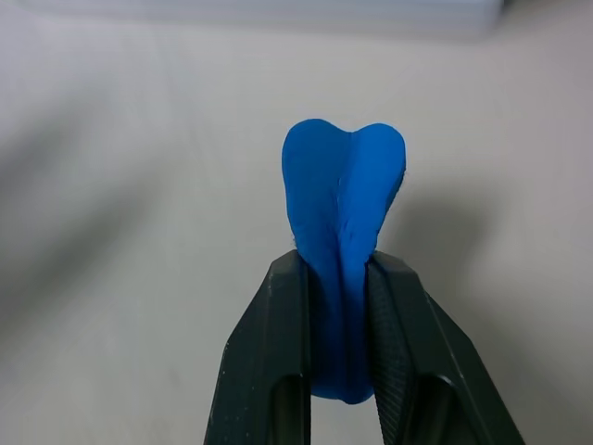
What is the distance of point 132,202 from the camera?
0.173 m

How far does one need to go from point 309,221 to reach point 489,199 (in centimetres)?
8.3

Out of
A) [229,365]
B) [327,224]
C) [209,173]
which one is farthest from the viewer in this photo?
[209,173]

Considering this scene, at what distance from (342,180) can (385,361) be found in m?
0.046

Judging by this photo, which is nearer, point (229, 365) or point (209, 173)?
point (229, 365)

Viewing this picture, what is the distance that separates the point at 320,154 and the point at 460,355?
0.058 m

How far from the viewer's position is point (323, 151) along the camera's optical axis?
0.097m

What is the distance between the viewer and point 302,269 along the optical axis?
3.13 inches

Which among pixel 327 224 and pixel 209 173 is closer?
pixel 327 224

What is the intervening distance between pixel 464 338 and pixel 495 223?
0.272 ft

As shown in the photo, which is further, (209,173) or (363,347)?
(209,173)

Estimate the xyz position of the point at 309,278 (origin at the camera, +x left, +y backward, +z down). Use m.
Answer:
(-0.004, -0.081, 0.013)

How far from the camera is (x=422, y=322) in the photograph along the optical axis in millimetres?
66

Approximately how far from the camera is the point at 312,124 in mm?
99

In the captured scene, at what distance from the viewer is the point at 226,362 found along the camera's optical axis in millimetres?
63

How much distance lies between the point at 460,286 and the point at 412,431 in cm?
7.5

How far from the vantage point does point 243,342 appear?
65mm

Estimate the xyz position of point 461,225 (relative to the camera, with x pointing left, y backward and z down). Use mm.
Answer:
(-62, -133, 1)

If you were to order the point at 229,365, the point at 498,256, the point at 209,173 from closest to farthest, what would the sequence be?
1. the point at 229,365
2. the point at 498,256
3. the point at 209,173

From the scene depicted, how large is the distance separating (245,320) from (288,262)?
0.062 feet

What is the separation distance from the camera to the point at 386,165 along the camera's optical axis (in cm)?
9.3

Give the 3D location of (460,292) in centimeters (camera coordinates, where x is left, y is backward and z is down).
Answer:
(-5.9, -12.6, 2.4)

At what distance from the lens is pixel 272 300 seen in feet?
0.228
